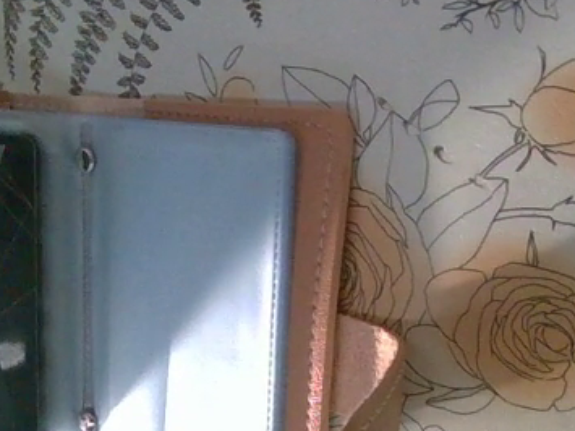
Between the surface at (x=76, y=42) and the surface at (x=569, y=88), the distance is 128mm.
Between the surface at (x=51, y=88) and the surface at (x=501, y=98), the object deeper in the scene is the surface at (x=51, y=88).
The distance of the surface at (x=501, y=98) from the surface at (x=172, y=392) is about 101mm.
